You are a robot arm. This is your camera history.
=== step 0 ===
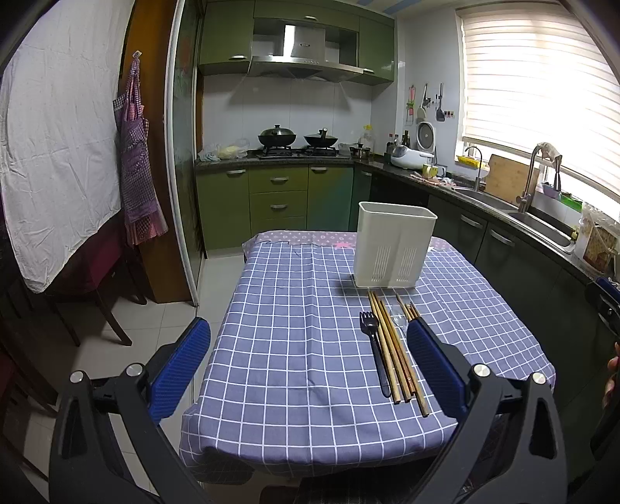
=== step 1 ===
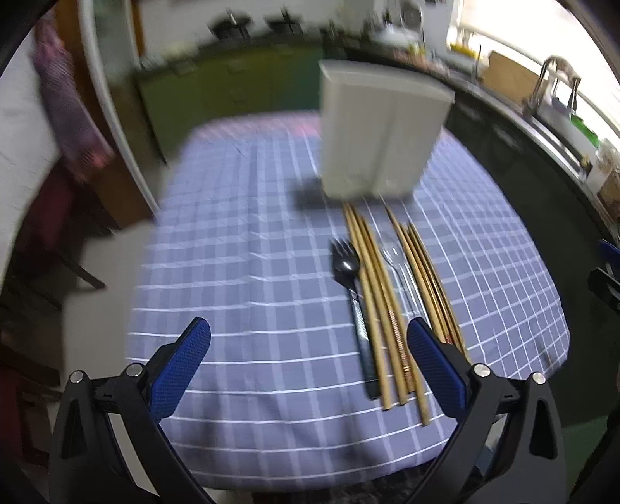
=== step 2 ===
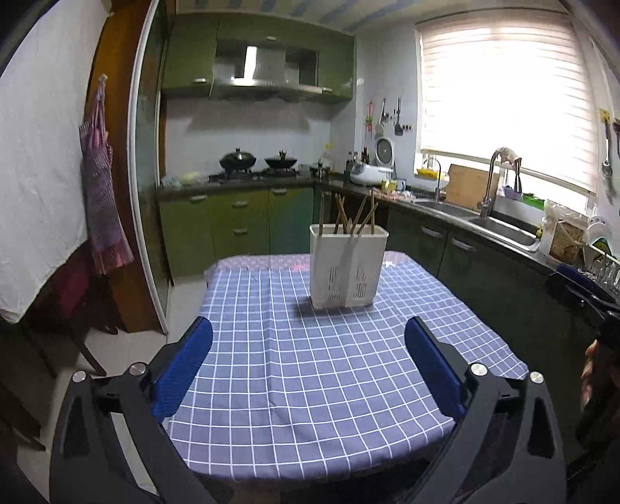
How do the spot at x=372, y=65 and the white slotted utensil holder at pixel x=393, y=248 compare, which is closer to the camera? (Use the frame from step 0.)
the white slotted utensil holder at pixel x=393, y=248
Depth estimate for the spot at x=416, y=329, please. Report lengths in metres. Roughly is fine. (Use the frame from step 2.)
about 0.1 m
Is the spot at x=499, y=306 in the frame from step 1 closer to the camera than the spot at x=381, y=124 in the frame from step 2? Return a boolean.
true
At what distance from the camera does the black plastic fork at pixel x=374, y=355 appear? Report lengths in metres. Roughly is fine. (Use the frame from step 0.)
about 0.3 m
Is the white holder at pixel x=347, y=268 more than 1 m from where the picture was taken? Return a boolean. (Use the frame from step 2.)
false
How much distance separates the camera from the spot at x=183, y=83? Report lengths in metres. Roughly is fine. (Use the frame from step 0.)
about 1.1 m
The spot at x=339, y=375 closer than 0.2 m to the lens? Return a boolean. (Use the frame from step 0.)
false
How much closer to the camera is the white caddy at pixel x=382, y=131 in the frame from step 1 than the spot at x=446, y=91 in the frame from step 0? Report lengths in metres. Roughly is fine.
1.1 m
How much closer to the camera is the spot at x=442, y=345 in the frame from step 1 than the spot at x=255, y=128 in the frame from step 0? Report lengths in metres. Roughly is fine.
1.9 m
